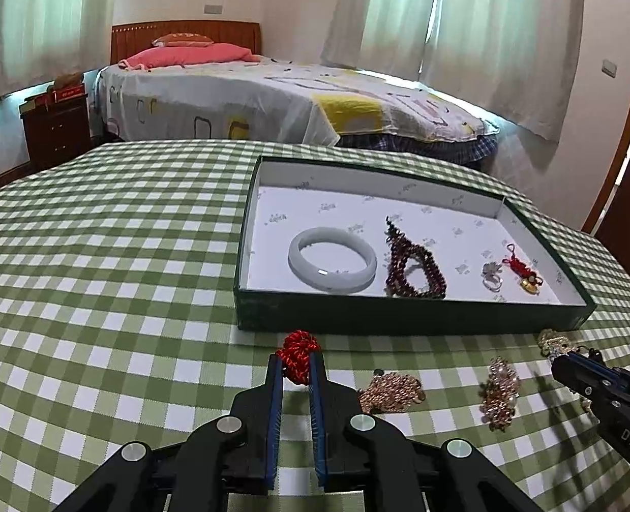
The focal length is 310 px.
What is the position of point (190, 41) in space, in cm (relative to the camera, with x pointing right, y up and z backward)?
(-82.5, 152.1, -166.9)

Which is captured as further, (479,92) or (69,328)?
(479,92)

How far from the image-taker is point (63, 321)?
0.157 metres

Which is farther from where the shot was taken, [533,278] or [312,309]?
[533,278]

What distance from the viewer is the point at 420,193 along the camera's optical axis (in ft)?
1.196

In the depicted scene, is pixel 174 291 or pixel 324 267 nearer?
pixel 174 291

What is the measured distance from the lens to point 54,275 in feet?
0.611

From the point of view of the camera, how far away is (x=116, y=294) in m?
0.186

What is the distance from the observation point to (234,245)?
0.816 ft

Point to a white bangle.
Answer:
(332, 266)

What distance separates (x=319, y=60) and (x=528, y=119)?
5.164ft

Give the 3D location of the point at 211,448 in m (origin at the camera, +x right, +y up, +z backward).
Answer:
(-0.024, -0.044, -0.059)

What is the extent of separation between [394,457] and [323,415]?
0.083 ft

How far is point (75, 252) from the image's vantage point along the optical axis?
0.211 m

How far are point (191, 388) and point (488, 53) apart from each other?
1919mm

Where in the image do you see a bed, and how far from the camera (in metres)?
[272,98], 0.613 metres

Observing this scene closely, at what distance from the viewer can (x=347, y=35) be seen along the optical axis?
1.775 m

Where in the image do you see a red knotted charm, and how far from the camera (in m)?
[299, 350], 0.118 m

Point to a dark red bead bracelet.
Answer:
(415, 271)

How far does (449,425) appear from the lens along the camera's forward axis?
0.147 m

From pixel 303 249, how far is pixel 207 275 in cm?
8.0
